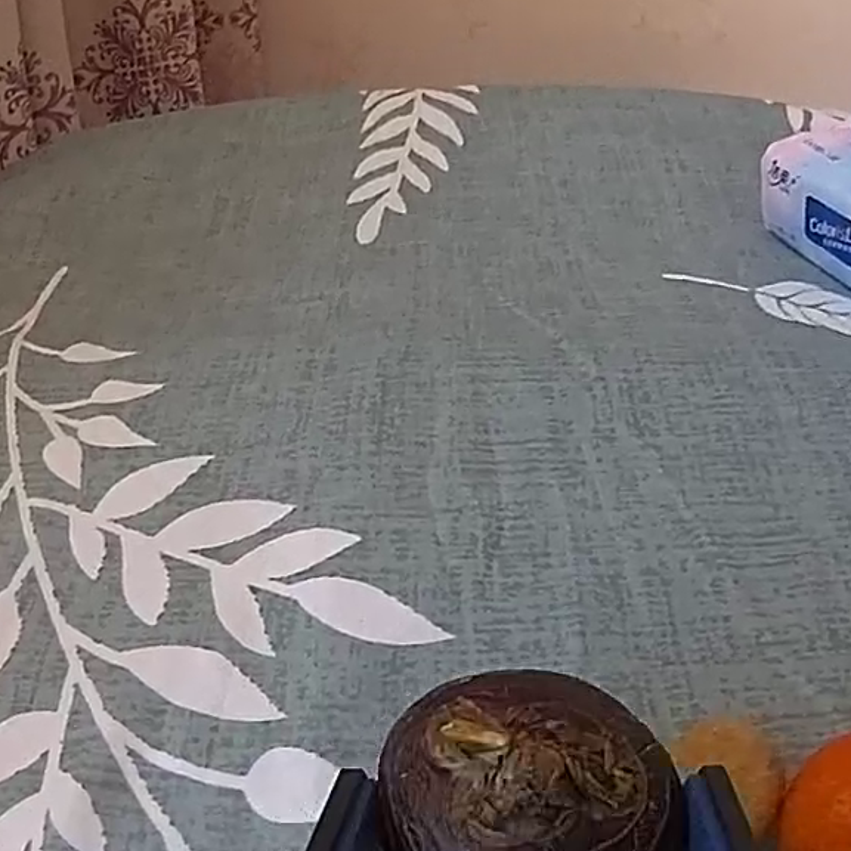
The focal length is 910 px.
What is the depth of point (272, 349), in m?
0.303
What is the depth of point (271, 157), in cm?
42.9
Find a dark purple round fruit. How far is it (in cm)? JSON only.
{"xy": [537, 828], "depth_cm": 10.5}
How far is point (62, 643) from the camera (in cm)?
20.6
